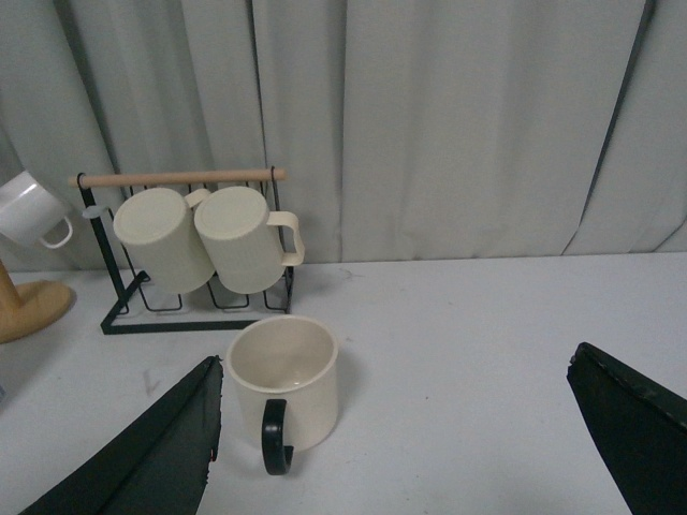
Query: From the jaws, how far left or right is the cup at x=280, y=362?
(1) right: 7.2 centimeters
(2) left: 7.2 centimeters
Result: 2
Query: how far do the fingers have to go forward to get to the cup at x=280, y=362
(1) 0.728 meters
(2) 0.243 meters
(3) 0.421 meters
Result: 2
